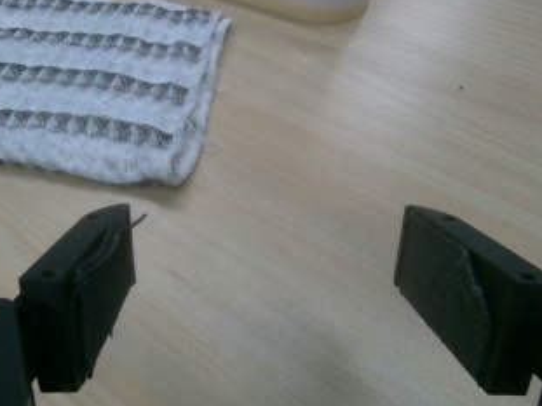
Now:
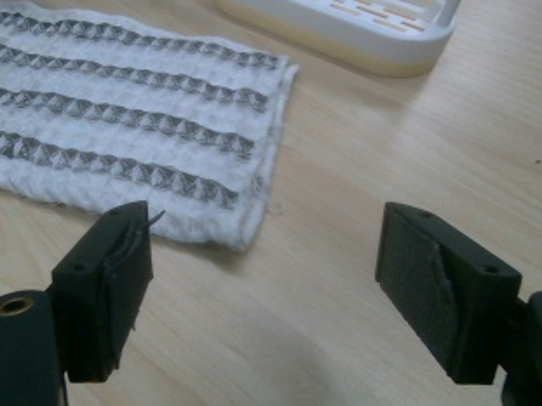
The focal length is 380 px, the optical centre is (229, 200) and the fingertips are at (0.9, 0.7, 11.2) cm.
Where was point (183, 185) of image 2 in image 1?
[119, 132]
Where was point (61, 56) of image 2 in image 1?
out of view
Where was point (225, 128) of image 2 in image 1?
[160, 79]
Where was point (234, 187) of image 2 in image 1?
[168, 130]
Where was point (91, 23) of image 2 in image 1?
out of view
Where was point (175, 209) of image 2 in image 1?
[110, 154]
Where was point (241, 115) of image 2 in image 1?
[175, 67]
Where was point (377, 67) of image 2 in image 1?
[309, 15]
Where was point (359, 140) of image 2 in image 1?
[293, 81]
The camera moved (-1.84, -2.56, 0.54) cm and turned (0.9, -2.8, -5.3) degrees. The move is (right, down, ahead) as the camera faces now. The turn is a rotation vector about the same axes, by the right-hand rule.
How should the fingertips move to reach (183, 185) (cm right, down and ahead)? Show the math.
Same point in image 1: (119, 132)
Lens distortion: small
Corrected for the turn = (119, 132) rotated by (-0.9, 2.8, 5.3) degrees = (145, 130)
Disparity in y = 130 − 185 = -55 px
Pixels from centre = 130 − 200 = -70 px
Depth = (focal length × move down − pixels from centre × move ahead) ÷ disparity = (380 × (-2.56) − (-70) × 0.54) ÷ (-55) = (-972.8 − (-37.8)) ÷ (-55) = -935 ÷ (-55) = 17.0 cm
Right of the camera = (x − centre x) × depth ÷ focal length = (183 − 229) × 17.0 ÷ 380 = -2.1 cm
Down from the camera = (y − centre y) × depth ÷ focal length = (185 − 200) × 17.0 ÷ 380 = -0.7 cm
Offset = (right, down, depth) − fingertips = (-2.1, -0.7, 17.0) − (0.9, 0.7, 11.2) = (-3.0, -1.4, 5.8) cm
Would closing now pinch that exact spot? no
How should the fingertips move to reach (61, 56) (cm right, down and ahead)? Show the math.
Same point in image 1: out of view, so can't triangulate
Estimated depth ≈ 22.7 cm
Right of the camera = (x − centre x) × depth ÷ focal length = (61 − 229) × 22.7 ÷ 380 = -10.0 cm
Down from the camera = (y − centre y) × depth ÷ focal length = (56 − 200) × 22.7 ÷ 380 = -8.6 cm
Offset = (right, down, depth) − fingertips = (-10.0, -8.6, 22.7) − (0.9, 0.7, 11.2) = (-10.9, -9.3, 11.5) cm
Would closing now pinch that exact spot? no
